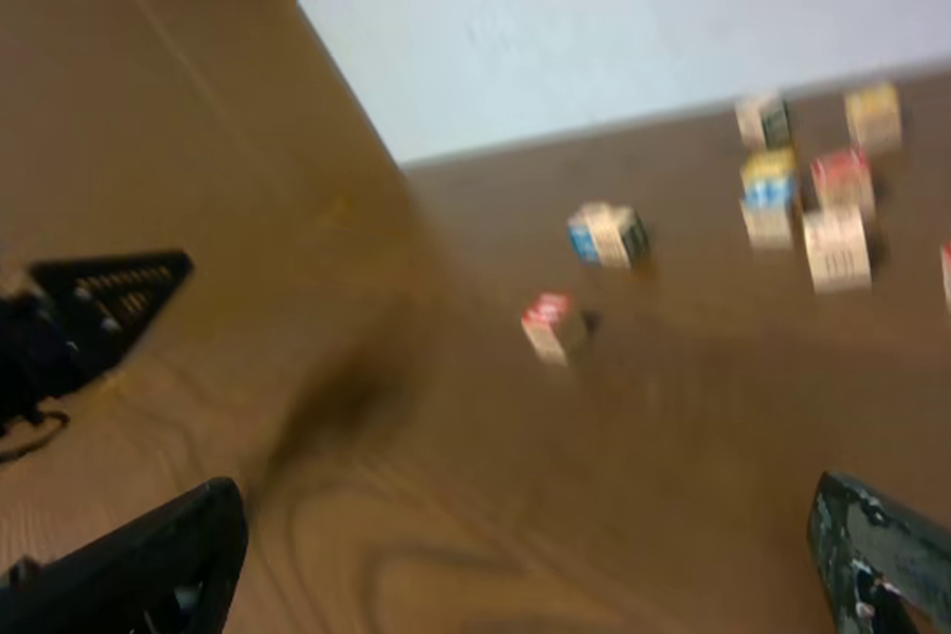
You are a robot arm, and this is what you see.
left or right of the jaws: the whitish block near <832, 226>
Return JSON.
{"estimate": "right"}

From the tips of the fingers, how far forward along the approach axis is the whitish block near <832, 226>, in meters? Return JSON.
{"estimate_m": 0.248}

